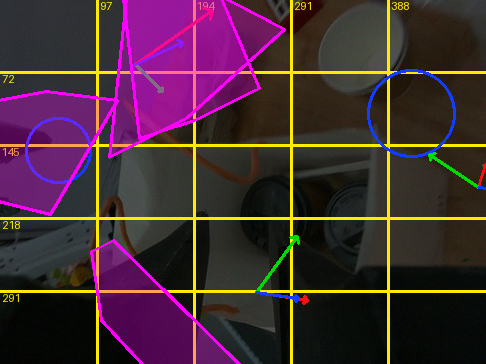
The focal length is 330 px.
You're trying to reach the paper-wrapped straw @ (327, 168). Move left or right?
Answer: Right
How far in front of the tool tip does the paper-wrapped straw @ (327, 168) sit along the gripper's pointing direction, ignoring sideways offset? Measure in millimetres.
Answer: About 154 mm
